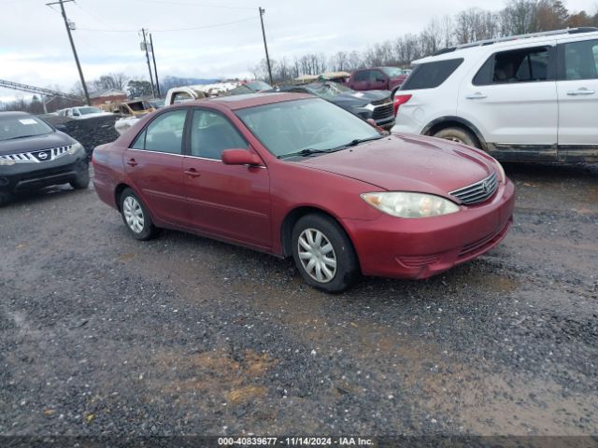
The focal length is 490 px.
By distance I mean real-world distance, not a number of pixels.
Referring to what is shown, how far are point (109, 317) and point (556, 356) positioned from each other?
10.5 feet

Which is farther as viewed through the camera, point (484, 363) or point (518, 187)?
point (518, 187)

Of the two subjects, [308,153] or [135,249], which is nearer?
[308,153]

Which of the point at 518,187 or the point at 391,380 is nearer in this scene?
the point at 391,380

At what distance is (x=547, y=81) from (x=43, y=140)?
8.24m

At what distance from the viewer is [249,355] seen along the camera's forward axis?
322 cm

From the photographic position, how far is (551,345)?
2.94m

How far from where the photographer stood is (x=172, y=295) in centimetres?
426

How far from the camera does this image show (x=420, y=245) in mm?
3314

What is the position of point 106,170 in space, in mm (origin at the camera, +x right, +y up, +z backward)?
(-2312, 644, -5898)

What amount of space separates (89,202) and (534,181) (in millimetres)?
7051

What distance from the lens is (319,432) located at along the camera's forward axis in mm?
2475

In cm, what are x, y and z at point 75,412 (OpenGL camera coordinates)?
(-129, -108, -284)

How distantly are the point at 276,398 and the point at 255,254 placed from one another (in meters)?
2.31

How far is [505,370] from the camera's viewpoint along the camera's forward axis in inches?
109

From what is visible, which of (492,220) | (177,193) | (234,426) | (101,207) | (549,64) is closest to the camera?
(234,426)

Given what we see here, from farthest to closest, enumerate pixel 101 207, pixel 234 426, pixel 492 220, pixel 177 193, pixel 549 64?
1. pixel 101 207
2. pixel 549 64
3. pixel 177 193
4. pixel 492 220
5. pixel 234 426

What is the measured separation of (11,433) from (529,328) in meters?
3.12

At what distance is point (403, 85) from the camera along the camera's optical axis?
24.1 ft

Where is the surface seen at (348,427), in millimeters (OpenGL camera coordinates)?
(253, -1027, -2486)

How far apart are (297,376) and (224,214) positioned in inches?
76.3

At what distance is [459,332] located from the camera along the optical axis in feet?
10.4

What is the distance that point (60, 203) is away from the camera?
28.4ft
